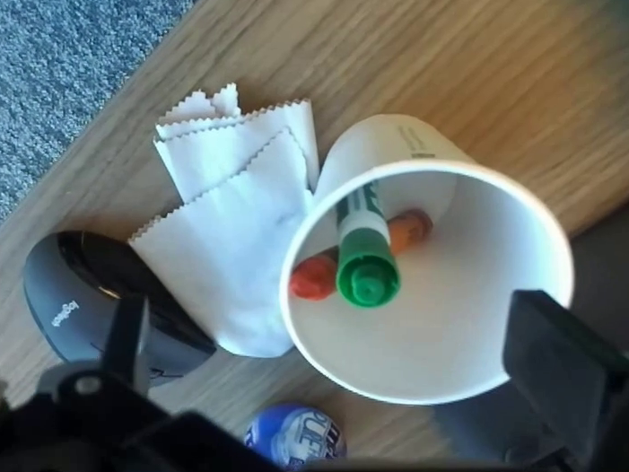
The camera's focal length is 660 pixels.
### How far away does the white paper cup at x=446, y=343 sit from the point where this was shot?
24.3 cm

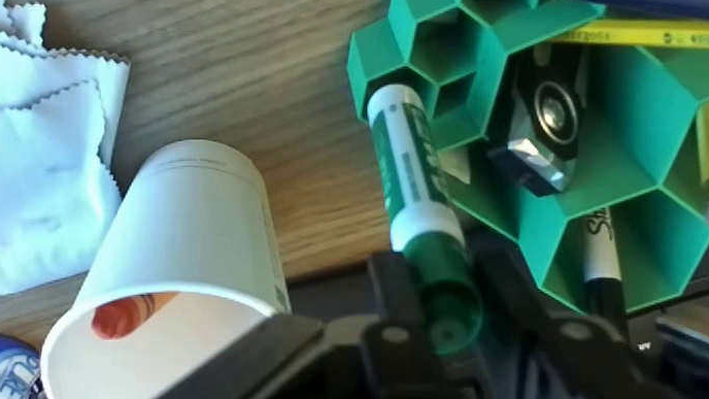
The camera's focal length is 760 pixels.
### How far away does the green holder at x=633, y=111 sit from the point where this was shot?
24.8 cm

